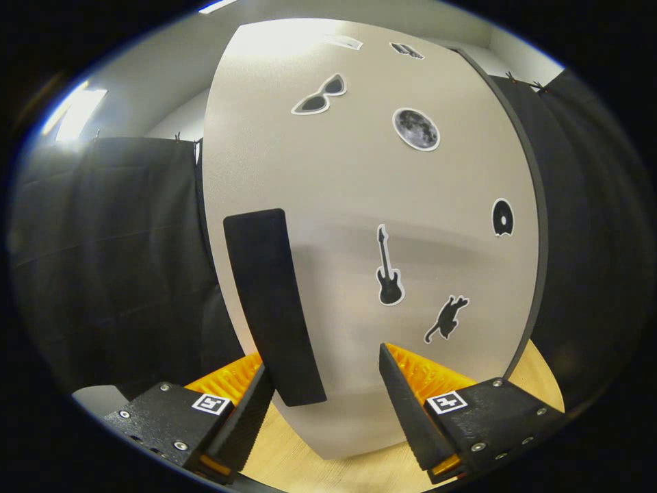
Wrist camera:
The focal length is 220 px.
<question>distance camera the point at [191, 116]
No need to be exact.</question>
<answer>107 centimeters</answer>
<question>How far back from the lens is the point at [176, 205]? No need to be exact.</question>
<answer>90 centimeters</answer>
<question>For this image, is the camera closer to the point at [204, 332] or not, when compared with the point at [187, 126]? Return a boolean.</question>
<answer>True</answer>
<question>Please compute the straight-line distance between the point at [183, 162] and the point at [226, 325]. No need to be exact.</question>
<answer>100 centimeters</answer>
<question>The point at [163, 204] closer than 130 centimeters to the lens? Return a boolean.</question>
<answer>True</answer>
